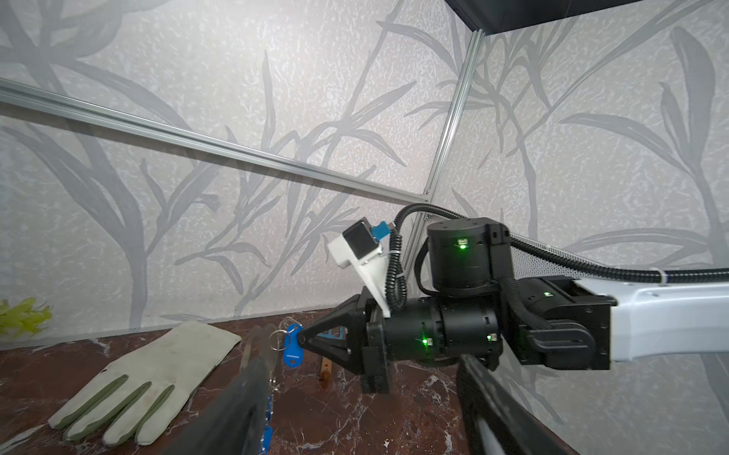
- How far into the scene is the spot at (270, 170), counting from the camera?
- 63.5 centimeters
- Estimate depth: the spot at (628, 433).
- 55.2 centimeters
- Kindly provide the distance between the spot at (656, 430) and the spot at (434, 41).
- 105.0 centimeters
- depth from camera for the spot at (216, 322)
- 64.1 centimeters
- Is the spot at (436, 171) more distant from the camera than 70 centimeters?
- yes
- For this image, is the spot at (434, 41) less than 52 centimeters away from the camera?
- no
